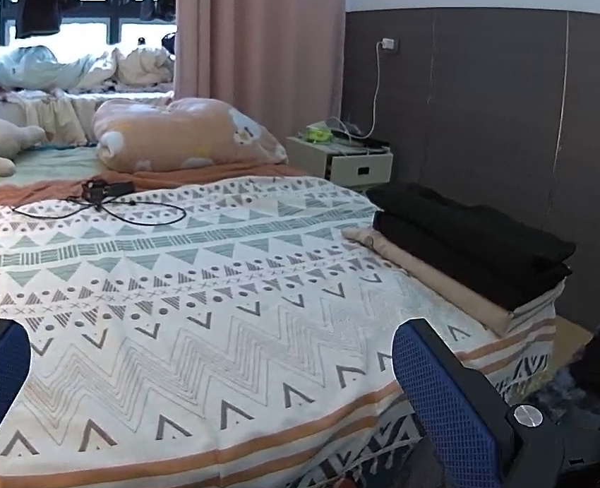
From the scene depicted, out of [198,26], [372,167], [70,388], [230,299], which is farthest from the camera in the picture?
[372,167]

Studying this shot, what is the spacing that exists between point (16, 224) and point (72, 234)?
0.548 feet

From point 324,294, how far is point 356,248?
0.684ft

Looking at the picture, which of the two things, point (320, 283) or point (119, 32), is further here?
point (119, 32)

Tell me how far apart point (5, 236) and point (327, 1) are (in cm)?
194.6

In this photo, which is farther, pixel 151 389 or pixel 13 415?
pixel 151 389

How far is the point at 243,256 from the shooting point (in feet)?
2.79

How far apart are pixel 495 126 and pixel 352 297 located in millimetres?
1270

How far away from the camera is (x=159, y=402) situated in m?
0.46

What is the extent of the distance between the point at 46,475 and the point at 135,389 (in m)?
0.16

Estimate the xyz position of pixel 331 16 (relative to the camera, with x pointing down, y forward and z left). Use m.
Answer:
(-1.182, 2.081, -0.211)

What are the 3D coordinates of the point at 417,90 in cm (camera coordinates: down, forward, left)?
(-69.9, 192.1, -58.0)

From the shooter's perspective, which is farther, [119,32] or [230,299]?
[119,32]

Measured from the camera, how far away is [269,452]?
450mm

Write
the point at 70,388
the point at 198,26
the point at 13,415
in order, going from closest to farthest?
the point at 13,415 → the point at 70,388 → the point at 198,26

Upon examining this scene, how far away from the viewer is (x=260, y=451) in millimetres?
445

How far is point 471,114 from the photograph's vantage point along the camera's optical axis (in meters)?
1.70

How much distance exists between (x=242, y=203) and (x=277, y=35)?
4.072ft

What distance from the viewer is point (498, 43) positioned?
1.49 metres

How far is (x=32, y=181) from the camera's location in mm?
1198

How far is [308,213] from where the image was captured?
1.08m

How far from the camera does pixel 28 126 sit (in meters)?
1.42

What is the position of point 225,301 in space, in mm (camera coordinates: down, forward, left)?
(92, 680, 116)
